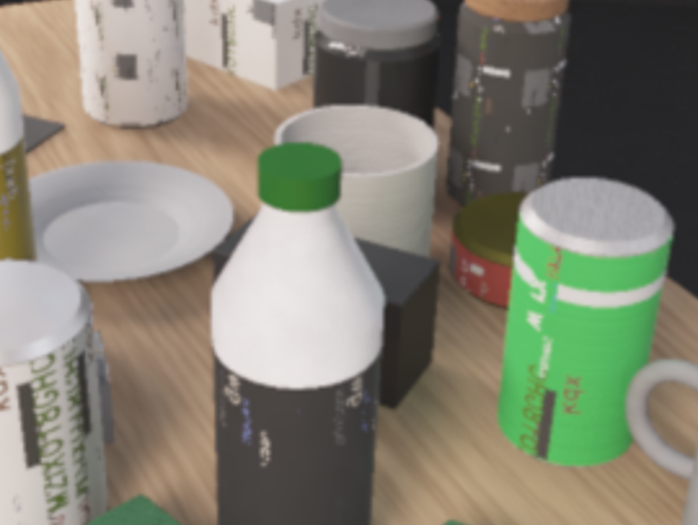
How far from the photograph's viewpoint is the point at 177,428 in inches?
23.96

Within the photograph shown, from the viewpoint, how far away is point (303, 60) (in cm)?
96.9

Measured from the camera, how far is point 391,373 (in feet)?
2.02

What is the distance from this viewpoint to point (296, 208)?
43.7 cm

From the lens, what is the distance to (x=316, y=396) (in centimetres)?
45.9

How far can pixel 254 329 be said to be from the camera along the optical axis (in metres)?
0.45

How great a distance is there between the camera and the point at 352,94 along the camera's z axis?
0.77 metres

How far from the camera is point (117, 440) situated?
0.60 m

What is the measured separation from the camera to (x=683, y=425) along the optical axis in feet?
2.05
